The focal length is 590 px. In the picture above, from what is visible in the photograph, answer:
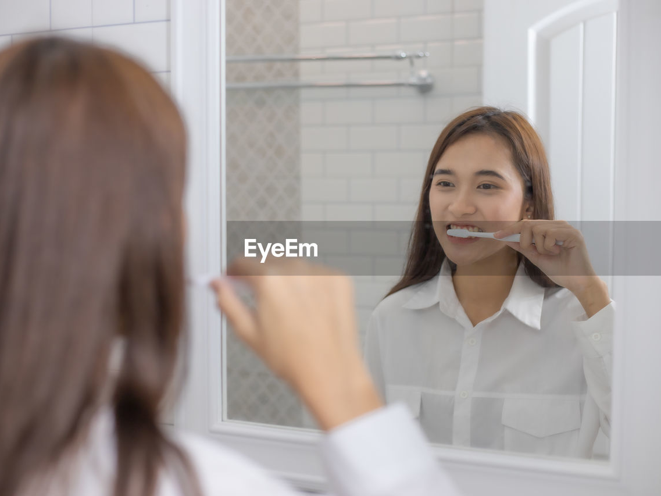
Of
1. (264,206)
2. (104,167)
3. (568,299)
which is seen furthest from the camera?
(264,206)

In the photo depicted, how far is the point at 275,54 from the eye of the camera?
1.02 m

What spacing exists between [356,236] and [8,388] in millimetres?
622

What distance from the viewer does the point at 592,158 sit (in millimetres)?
851

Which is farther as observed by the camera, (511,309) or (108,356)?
(511,309)

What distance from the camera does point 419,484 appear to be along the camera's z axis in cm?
48

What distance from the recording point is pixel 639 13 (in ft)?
2.73

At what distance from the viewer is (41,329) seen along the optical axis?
42 centimetres

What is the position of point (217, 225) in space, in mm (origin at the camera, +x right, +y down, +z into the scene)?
(-205, -40, 1079)

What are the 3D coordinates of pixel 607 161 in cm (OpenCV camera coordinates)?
(40, -12, 85)

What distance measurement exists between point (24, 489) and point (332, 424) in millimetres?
229

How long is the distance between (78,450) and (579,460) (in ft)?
2.40

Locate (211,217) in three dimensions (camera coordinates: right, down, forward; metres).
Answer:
(-0.21, -0.06, 1.08)

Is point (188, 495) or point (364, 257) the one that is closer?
point (188, 495)

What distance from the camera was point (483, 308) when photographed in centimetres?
92

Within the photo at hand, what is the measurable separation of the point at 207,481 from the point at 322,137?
0.64 metres

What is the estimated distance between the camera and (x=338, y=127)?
98cm

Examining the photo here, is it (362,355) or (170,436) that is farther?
(362,355)

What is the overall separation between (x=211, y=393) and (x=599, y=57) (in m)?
0.84

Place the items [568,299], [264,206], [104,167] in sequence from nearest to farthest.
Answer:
1. [104,167]
2. [568,299]
3. [264,206]

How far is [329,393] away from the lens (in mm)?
480

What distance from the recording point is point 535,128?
0.86 meters

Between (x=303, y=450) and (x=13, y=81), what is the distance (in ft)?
2.53
